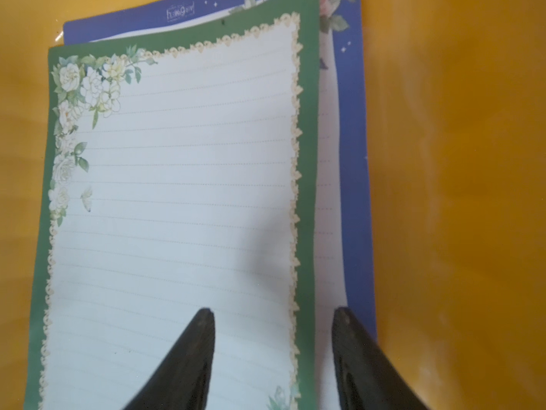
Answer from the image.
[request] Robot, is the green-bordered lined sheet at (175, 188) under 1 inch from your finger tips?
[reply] no
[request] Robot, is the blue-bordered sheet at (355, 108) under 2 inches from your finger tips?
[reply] no
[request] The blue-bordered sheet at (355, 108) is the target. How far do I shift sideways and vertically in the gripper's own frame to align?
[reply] right by 1.3 inches, then up by 2.6 inches
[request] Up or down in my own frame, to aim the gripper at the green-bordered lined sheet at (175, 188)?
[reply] up
